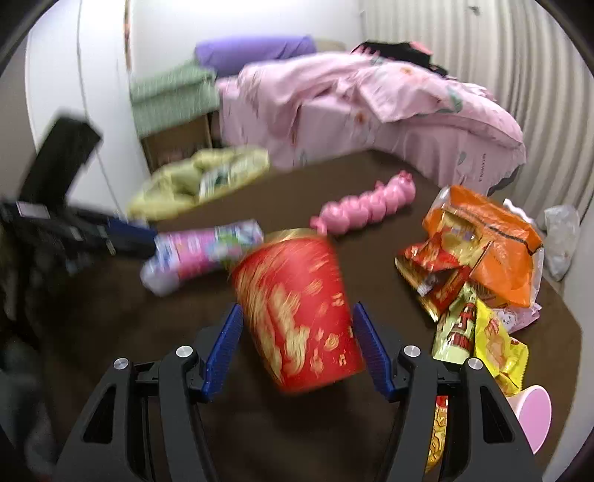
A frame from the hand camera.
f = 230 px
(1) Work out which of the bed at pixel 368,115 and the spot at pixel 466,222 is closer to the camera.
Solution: The spot at pixel 466,222
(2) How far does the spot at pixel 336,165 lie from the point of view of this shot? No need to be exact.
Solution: 13 in
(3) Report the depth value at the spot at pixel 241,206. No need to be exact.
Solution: 10 in
